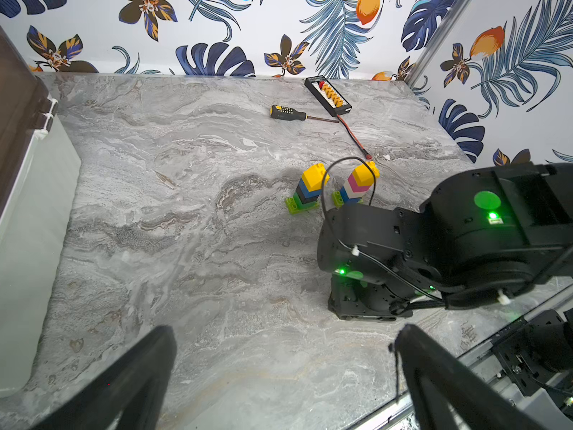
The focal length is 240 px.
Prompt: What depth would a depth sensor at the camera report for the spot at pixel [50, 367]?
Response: ~28.4 centimeters

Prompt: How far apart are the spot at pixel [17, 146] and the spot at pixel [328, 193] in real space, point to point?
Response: ~45.5 centimeters

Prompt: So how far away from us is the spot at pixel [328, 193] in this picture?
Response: ~50.9 centimeters

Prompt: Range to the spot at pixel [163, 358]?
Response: ~9.1 centimeters

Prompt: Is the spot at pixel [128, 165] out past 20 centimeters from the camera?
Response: yes

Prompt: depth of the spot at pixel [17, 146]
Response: ~24.9 centimeters

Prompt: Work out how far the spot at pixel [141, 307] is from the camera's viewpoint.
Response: ~33.3 centimeters

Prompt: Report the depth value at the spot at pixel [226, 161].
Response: ~48.6 centimeters

